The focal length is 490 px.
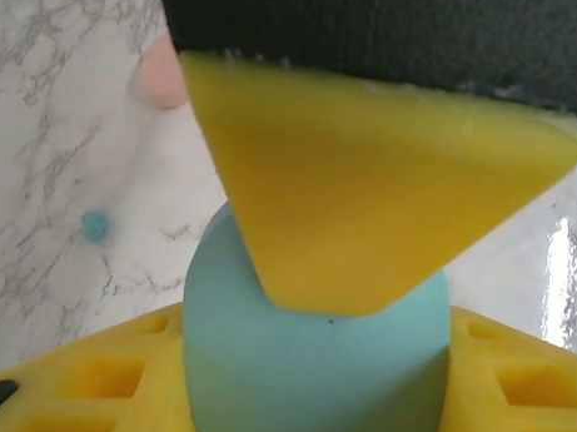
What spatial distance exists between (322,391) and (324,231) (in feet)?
0.112

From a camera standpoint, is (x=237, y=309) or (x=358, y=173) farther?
(x=237, y=309)

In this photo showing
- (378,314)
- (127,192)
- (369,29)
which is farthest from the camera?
(127,192)

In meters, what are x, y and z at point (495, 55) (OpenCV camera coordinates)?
(0.016, -0.013, 0.037)

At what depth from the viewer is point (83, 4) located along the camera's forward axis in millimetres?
413

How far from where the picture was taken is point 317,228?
5.1 cm

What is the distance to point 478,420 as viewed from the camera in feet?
0.193

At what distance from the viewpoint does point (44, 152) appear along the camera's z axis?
36.7cm

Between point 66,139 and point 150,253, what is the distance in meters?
0.115

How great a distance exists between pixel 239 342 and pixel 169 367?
0.034 ft

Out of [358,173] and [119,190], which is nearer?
[358,173]

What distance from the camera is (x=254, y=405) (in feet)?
0.247

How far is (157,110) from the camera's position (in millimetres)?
374

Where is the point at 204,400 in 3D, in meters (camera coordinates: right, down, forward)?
(-0.012, 0.027, 0.076)

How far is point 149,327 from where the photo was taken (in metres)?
0.082

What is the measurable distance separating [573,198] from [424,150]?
0.349 meters

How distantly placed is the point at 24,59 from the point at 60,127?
0.249 ft

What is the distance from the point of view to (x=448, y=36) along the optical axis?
3.7cm

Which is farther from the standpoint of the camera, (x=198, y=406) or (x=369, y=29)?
(x=198, y=406)

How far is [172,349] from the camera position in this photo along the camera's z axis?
7.3 cm

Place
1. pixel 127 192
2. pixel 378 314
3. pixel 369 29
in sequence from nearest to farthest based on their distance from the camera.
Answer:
pixel 369 29 < pixel 378 314 < pixel 127 192

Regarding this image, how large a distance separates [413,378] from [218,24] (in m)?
0.060

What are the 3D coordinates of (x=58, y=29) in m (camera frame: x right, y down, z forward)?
(-0.191, -0.155, 0.405)
